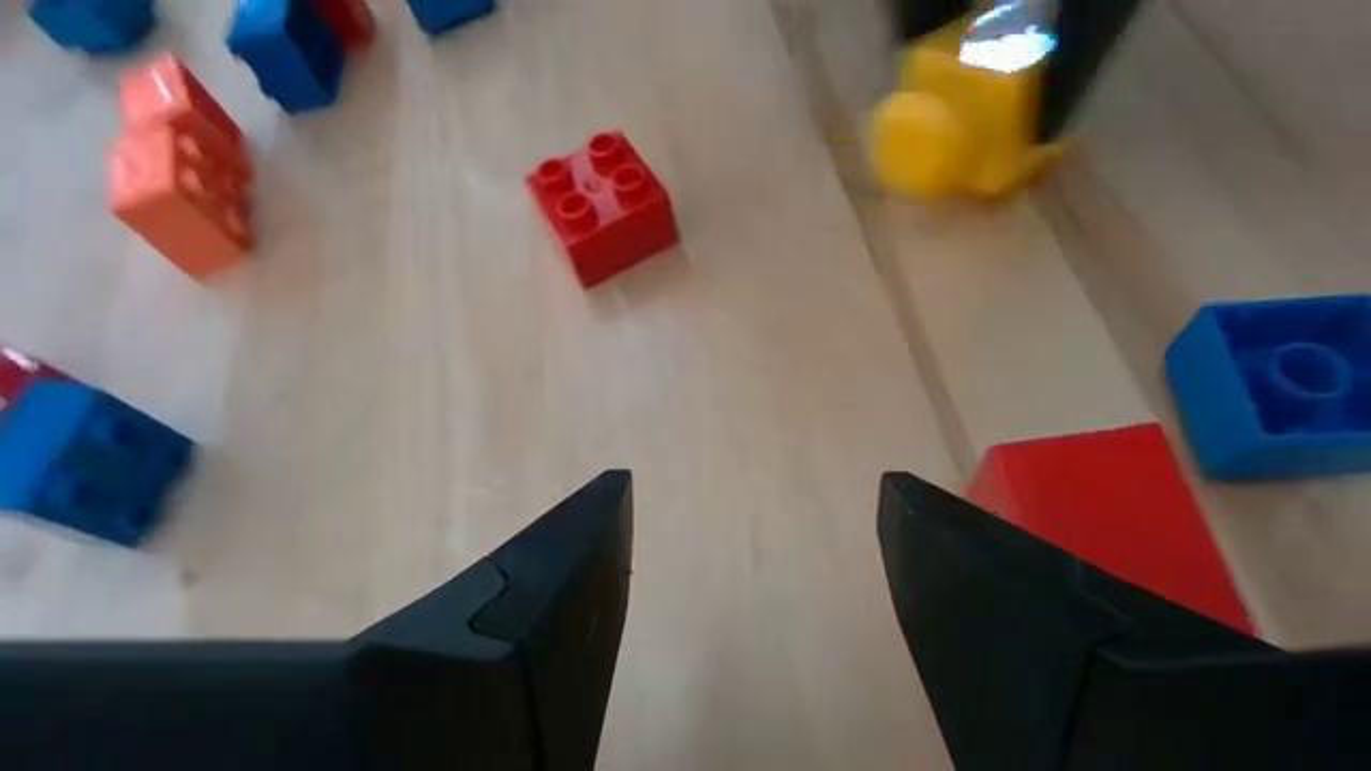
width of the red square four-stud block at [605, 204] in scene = 3.1 centimetres.
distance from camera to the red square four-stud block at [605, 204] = 18.6 centimetres.
